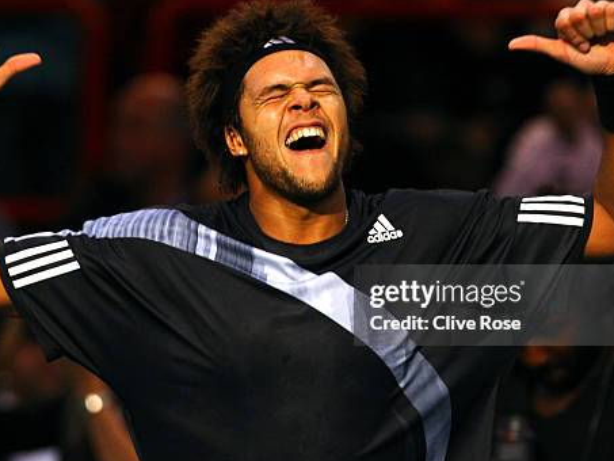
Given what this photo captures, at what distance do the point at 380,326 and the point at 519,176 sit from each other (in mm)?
5988

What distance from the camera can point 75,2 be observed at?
16222mm

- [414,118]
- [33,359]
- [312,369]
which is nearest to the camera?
[312,369]

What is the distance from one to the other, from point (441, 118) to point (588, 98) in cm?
158

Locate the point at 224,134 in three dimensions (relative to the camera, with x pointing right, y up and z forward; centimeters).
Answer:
(-22, 26, 976)

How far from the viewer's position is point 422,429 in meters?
8.69

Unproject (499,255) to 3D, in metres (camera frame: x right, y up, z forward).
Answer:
(0.47, -0.06, 8.91)

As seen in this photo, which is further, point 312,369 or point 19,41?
point 19,41

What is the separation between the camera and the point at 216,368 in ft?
28.1

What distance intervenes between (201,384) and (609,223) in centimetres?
107

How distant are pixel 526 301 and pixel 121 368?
39.8 inches

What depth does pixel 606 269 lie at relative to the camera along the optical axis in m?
10.2

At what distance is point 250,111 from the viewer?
30.5 ft

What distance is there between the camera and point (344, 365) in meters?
8.57

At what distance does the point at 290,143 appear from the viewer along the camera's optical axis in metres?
9.05

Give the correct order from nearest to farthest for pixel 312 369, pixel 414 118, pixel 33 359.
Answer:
pixel 312 369, pixel 33 359, pixel 414 118

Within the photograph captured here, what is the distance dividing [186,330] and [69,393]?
10.9 ft

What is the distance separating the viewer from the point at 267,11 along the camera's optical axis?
9614mm

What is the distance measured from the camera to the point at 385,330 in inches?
343

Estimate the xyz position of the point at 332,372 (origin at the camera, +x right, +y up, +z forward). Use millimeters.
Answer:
(60, -331, 8526)

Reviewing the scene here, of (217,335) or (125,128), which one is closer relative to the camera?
(217,335)

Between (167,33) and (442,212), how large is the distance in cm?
715

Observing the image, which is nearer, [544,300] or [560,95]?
[544,300]
